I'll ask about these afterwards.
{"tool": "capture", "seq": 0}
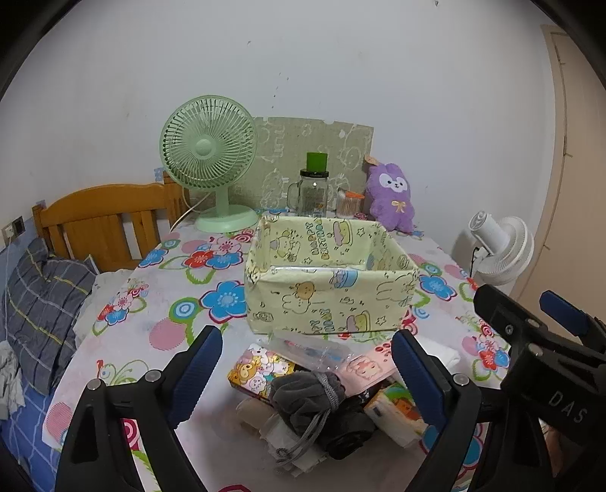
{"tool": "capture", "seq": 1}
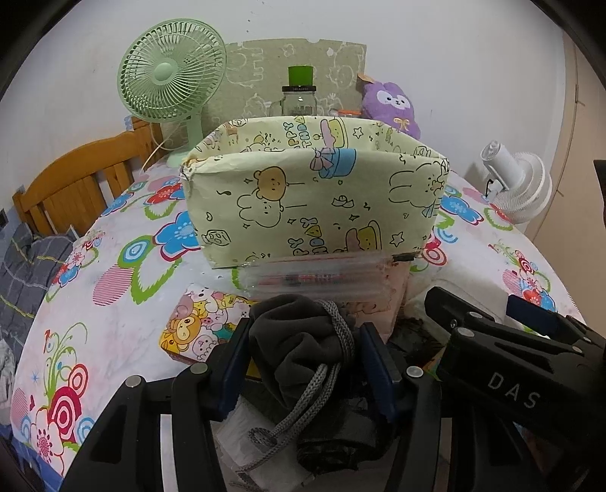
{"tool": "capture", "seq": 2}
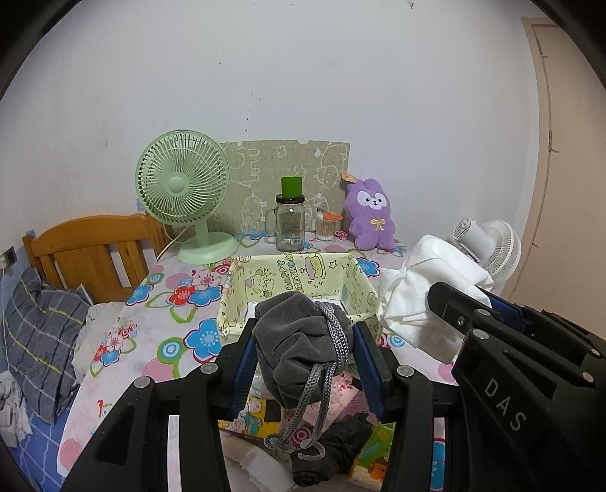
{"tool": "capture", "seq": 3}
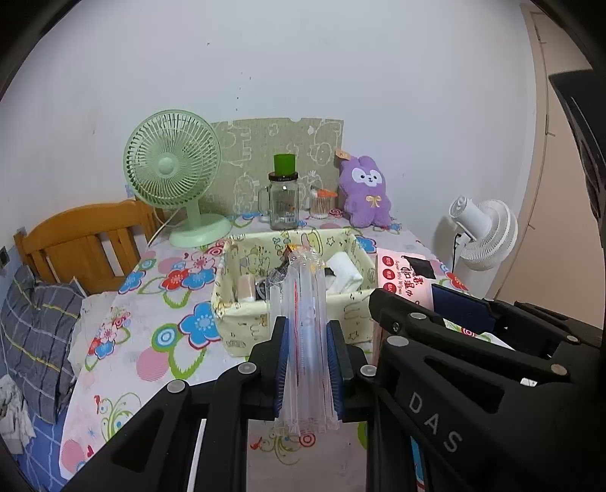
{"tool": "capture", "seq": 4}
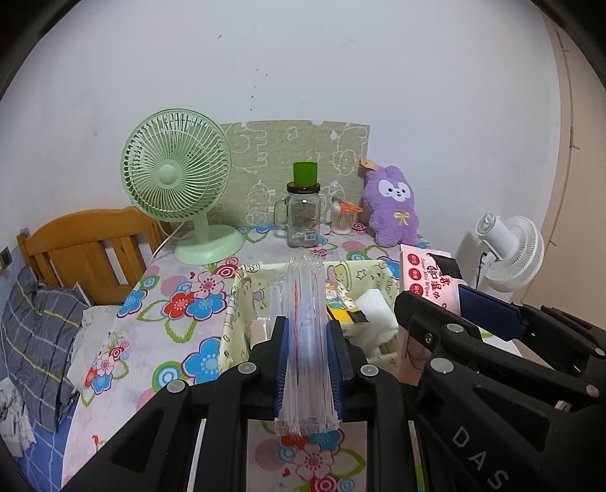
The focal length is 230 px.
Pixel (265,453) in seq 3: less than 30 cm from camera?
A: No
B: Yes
B: Yes

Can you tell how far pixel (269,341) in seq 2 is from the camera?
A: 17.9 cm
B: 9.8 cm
B: 9.8 cm

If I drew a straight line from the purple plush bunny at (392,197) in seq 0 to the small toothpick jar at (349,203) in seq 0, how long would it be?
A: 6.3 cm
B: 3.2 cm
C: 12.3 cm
C: 12.3 cm

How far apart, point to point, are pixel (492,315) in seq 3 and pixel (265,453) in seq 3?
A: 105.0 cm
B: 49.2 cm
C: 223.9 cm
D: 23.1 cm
D: 23.1 cm

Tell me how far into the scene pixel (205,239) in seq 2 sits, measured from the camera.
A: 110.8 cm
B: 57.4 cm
B: 57.4 cm

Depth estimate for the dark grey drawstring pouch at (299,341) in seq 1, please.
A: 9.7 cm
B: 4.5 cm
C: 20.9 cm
A: 9.7 cm

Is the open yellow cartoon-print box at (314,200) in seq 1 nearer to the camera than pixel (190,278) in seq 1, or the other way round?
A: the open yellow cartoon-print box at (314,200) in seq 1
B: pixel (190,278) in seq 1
A: the open yellow cartoon-print box at (314,200) in seq 1

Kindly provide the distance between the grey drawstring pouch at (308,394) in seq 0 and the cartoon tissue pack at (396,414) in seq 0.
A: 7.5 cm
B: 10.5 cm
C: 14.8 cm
A: 7.5 cm

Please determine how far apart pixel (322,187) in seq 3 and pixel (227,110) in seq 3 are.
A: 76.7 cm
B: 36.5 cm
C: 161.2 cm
B: 36.5 cm

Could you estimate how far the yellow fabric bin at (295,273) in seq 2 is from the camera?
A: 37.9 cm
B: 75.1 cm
A: 37.9 cm

